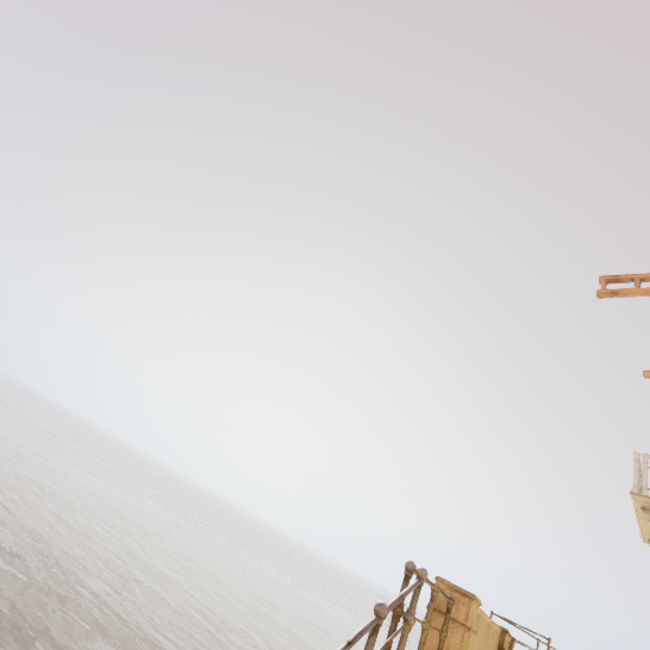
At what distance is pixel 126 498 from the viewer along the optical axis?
78542 millimetres

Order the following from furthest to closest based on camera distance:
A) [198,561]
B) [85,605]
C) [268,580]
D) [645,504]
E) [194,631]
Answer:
[268,580] > [198,561] > [194,631] > [85,605] > [645,504]

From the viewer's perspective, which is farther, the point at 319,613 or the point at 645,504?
the point at 319,613

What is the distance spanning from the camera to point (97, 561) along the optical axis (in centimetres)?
3401

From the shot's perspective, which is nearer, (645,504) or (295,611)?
(645,504)

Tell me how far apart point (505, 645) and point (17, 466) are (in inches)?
2507

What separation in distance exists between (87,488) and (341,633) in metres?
47.8

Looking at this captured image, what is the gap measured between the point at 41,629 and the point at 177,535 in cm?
5537

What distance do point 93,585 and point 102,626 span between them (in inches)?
247

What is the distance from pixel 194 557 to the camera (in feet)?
192

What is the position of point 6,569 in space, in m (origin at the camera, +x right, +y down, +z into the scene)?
(-19.19, 14.63, 23.93)

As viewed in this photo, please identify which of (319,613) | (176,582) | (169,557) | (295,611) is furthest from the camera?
(319,613)

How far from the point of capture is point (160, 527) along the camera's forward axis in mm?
66716

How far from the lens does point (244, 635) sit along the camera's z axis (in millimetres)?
36819

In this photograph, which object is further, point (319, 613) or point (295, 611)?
point (319, 613)

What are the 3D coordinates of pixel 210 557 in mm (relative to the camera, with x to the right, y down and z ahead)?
(-19096, 38429, 65629)

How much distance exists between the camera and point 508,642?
1024cm

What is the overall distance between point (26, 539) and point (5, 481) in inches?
659

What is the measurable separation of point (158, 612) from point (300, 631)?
2763cm

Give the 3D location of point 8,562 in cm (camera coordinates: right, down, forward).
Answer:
(-1989, 1483, 2496)

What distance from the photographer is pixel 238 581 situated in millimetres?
59528

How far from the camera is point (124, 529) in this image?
51283mm

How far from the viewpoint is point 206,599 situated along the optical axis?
135 ft
